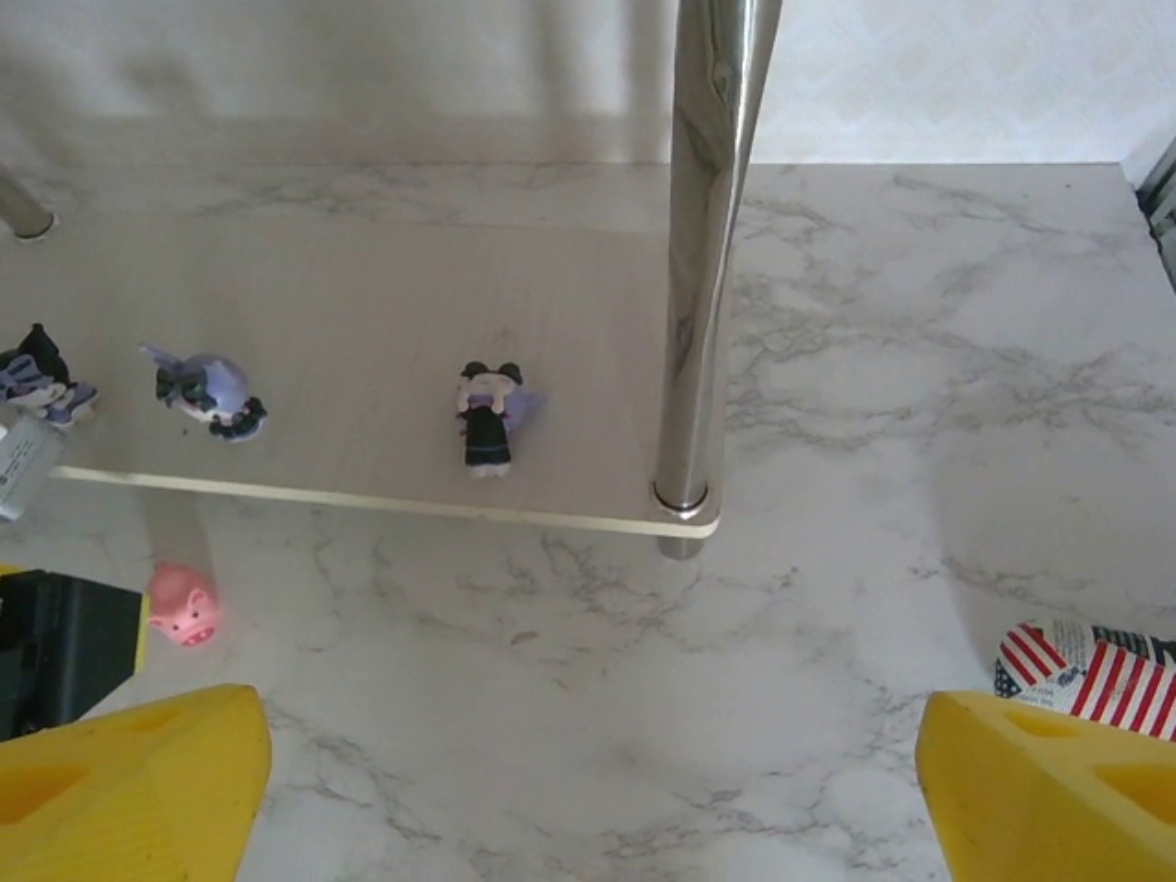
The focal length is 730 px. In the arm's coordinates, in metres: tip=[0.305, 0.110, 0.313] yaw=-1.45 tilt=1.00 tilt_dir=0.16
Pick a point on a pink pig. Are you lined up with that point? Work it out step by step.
Pink pig: at (186, 610)
Spot straight below the gripper: (634, 857)
Error right in the picture ≈ -0.242 m
Error up in the picture ≈ 0.115 m
Picture right, in the arm's axes = (cos(yaw), sin(yaw)) = (cos(-1.45), sin(-1.45)) = (0.121, -0.993)
Picture up, in the arm's axes = (-sin(yaw), cos(yaw)) = (0.993, 0.121)
Move = error right × picture right + error up × picture up = -0.242 × (0.121, -0.993) + 0.115 × (0.993, 0.121) = (0.085, 0.254) m
Target = tip + move = (0.305, 0.110) + (0.085, 0.254) = (0.390, 0.364) m
Distance to move = √(0.085² + 0.254²) = 0.268 m
Lined up (within 0.02 m)? 0.268 ≥ 0.02, so no
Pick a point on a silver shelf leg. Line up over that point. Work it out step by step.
Silver shelf leg: at (724, 35)
Spot straight below the gripper: (634, 857)
Error right in the picture ≈ 0.029 m
Error up in the picture ≈ 0.139 m
Picture right, in the arm's axes = (cos(yaw), sin(yaw)) = (cos(-1.45), sin(-1.45)) = (0.121, -0.993)
Picture up, in the arm's axes = (-sin(yaw), cos(yaw)) = (0.993, 0.121)
Move = error right × picture right + error up × picture up = 0.029 × (0.121, -0.993) + 0.139 × (0.993, 0.121) = (0.142, -0.012) m
Target = tip + move = (0.305, 0.110) + (0.142, -0.012) = (0.447, 0.098) m
Distance to move = √(0.142² + (-0.012)²) = 0.143 m
Already lined up (within 0.02 m)? 0.143 ≥ 0.02, so no
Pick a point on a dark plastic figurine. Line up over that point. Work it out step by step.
Dark plastic figurine: at (206, 384)
Spot straight below the gripper: (634, 857)
Error right in the picture ≈ -0.204 m
Error up in the picture ≈ 0.197 m
Picture right, in the arm's axes = (cos(yaw), sin(yaw)) = (cos(-1.45), sin(-1.45)) = (0.121, -0.993)
Picture up, in the arm's axes = (-sin(yaw), cos(yaw)) = (0.993, 0.121)
Move = error right × picture right + error up × picture up = -0.204 × (0.121, -0.993) + 0.197 × (0.993, 0.121) = (0.171, 0.226) m
Target = tip + move = (0.305, 0.110) + (0.171, 0.226) = (0.476, 0.336) m
Distance to move = √(0.171² + 0.226²) = 0.283 m
Already lined up (within 0.02 m)? 0.283 ≥ 0.02, so no
